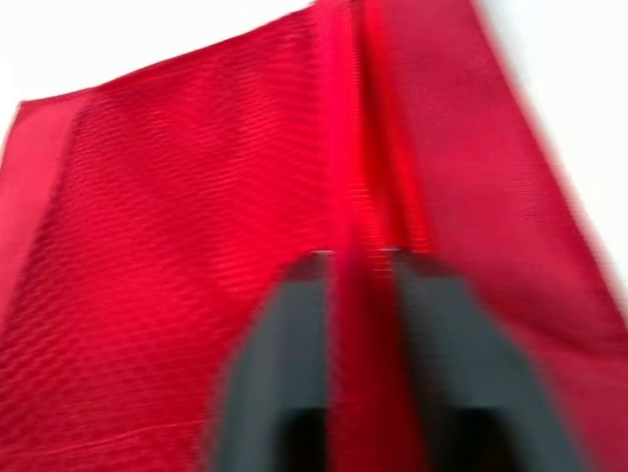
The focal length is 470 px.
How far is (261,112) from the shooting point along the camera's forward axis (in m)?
0.139

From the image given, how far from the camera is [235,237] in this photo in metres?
0.123

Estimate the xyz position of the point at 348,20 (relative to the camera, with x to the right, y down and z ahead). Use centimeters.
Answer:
(1.0, -6.4, 13.7)

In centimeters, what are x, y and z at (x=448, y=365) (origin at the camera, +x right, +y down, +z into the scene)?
(1.8, 1.7, 6.3)

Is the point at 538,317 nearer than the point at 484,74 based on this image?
Yes

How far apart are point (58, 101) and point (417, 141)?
0.146 metres

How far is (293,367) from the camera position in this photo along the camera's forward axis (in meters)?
0.063

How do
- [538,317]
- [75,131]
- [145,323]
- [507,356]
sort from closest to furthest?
[507,356]
[538,317]
[145,323]
[75,131]

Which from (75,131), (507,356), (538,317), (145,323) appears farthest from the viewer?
(75,131)

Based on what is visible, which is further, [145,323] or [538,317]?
[145,323]

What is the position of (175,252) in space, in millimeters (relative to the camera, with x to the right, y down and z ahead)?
(-38, 4, 128)

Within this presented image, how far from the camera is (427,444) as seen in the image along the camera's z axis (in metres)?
0.067

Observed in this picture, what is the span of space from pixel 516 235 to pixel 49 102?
17.9 centimetres

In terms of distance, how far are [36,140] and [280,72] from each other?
3.99 inches

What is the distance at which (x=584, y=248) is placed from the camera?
94 mm

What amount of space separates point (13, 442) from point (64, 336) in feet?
0.088

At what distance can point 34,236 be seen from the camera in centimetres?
15.1

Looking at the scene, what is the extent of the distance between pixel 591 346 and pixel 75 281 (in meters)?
0.131

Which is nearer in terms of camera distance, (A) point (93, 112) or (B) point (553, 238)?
(B) point (553, 238)

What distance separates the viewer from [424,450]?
0.223 feet

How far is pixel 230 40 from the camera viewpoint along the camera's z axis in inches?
6.20

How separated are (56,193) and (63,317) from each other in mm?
49

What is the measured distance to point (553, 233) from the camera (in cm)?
9.7
